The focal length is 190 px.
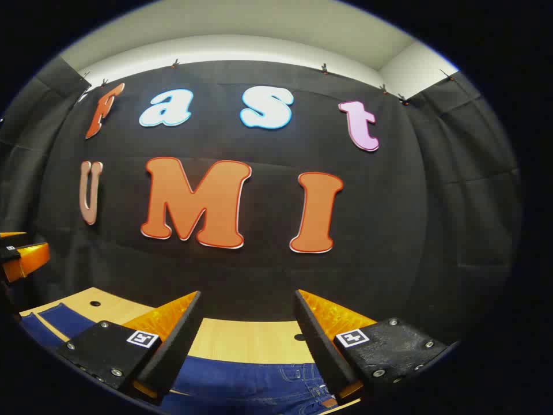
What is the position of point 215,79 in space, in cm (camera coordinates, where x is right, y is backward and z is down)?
(-22.3, -56.2, -61.4)

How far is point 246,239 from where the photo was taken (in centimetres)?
60.2

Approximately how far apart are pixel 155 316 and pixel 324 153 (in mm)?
696

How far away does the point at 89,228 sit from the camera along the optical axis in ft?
1.542

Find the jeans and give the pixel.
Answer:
[245, 383]

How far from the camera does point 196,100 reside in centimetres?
55.3

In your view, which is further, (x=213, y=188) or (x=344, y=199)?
(x=344, y=199)

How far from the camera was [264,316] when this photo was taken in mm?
658

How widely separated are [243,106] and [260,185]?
1.173ft

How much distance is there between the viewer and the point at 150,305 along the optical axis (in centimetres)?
55.5

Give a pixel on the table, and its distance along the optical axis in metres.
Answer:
(245, 340), 0.490 metres

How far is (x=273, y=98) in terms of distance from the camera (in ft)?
2.024

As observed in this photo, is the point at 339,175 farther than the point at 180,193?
Yes

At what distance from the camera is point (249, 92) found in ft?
1.961

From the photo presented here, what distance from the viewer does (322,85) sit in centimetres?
65.9

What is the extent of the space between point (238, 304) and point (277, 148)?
0.681 metres

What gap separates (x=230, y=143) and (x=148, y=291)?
740 mm

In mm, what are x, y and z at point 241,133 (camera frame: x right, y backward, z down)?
(-114, -588, -294)

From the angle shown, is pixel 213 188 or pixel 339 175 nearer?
pixel 213 188
